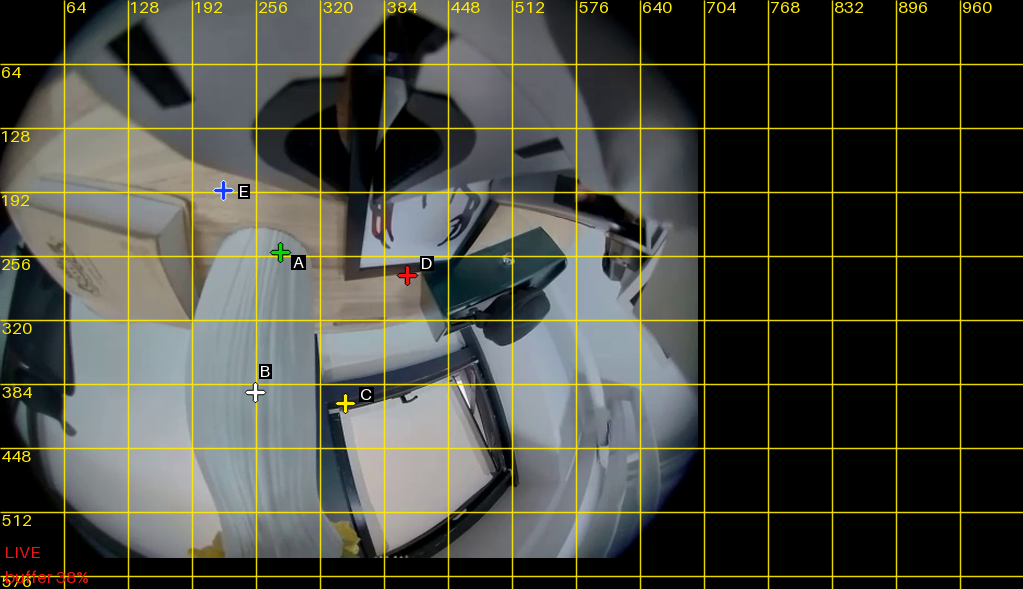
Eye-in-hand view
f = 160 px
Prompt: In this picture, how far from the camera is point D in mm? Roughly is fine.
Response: 221 mm

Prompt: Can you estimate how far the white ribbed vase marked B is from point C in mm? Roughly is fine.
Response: 566 mm

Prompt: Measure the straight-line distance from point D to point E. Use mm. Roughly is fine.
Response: 218 mm

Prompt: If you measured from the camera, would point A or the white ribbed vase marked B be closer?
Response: the white ribbed vase marked B

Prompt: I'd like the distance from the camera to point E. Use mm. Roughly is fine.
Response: 86 mm

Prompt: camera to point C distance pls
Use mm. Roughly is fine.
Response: 485 mm

